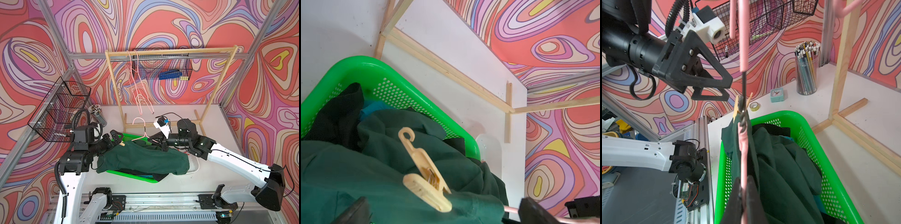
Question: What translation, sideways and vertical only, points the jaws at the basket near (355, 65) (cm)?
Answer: Left: 13.6 centimeters, then up: 5.0 centimeters

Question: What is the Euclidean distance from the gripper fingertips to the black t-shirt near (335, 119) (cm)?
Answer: 22.8 centimeters

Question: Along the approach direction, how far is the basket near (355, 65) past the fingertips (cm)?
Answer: 18.6 centimeters

